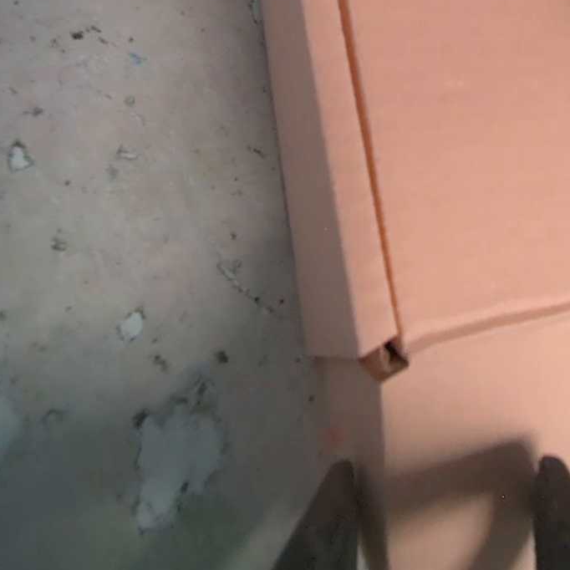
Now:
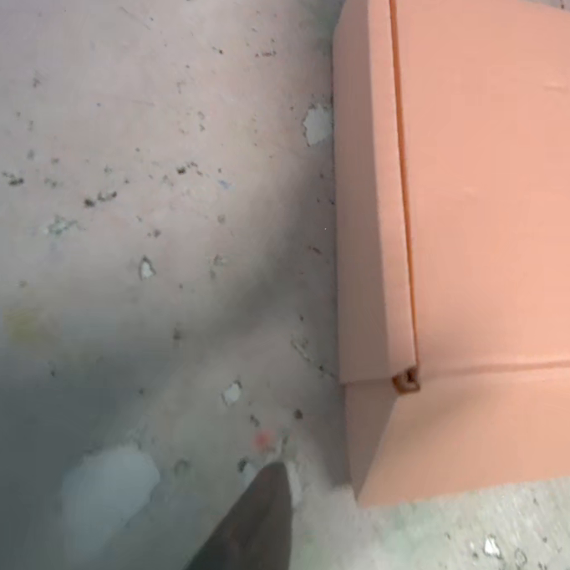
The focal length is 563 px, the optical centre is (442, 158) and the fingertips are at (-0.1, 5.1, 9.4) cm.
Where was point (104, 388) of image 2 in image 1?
out of view
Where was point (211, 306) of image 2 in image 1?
[108, 211]
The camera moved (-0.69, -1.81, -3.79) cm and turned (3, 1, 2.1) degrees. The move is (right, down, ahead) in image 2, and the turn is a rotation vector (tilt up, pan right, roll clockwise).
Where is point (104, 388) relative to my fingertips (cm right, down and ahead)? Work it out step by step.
In image 1: out of view, so can't triangulate
Depth ≈ 13.1 cm
Right of the camera ≈ -7.9 cm
Down from the camera ≈ 4.9 cm
Offset = (right, down, depth) − fingertips = (-7.9, 4.9, 13.1) − (-0.1, 5.1, 9.4) = (-7.8, -0.2, 3.7) cm
Between the fingers? no
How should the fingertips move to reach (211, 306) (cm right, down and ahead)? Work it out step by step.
In image 1: (108, 211)
Lens distortion: small
Without the rotation = (108, 211) rotated by (-3, -1, -2.1) degrees = (95, 254)
Disparity in x = 95 − 211 = -116 px
Pixels from centre = 95 − 442 = -347 px
Depth = (focal length × move right − pixels from centre × move ahead) ÷ disparity = (563 × (-0.69) − (-347) × (-3.79)) ÷ (-116) = (-388.47 − 1315.13) ÷ (-116) = -1703.6 ÷ (-116) = 14.7 cm
Right of the camera ≈ -6.0 cm
Down from the camera ≈ 3.6 cm
Offset = (right, down, depth) − fingertips = (-6.0, 3.6, 14.7) − (-0.1, 5.1, 9.4) = (-5.9, -1.5, 5.3) cm
Between the fingers? no
